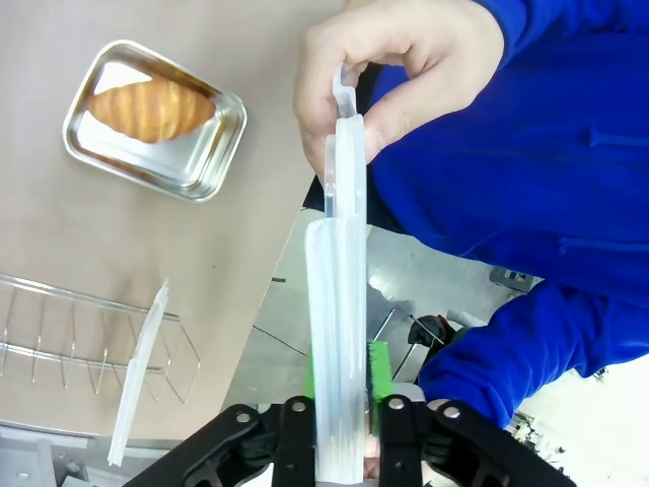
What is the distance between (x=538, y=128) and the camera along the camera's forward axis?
1.027 ft

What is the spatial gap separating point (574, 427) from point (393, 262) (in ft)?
11.327

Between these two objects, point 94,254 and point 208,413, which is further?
point 208,413

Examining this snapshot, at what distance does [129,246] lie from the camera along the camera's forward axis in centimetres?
39.9

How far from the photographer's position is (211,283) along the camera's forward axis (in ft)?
1.586

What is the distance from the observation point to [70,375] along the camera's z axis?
1.257 ft

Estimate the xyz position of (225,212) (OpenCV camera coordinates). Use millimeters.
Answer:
(-129, -52, 466)

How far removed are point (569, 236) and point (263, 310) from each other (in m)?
1.446

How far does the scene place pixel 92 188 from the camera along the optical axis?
13.86 inches

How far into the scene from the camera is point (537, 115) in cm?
31.0

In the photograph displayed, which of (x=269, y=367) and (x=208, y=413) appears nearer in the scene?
(x=208, y=413)

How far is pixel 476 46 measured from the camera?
0.171 m

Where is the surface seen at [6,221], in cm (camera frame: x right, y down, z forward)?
(-34.9, -3.4, 29.4)

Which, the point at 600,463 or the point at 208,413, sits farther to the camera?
the point at 600,463

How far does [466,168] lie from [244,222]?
0.962 feet

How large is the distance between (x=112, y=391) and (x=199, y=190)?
303 millimetres

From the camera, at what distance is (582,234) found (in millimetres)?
322
